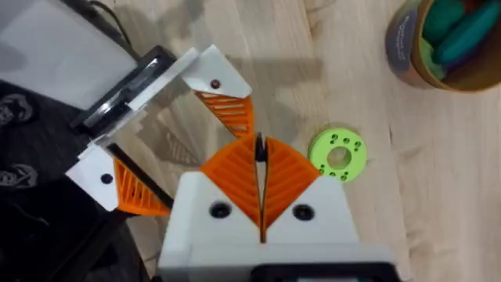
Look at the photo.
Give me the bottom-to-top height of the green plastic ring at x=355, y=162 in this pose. 0.8in
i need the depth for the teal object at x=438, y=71 15.7in
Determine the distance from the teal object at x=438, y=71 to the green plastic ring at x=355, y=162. 6.7in
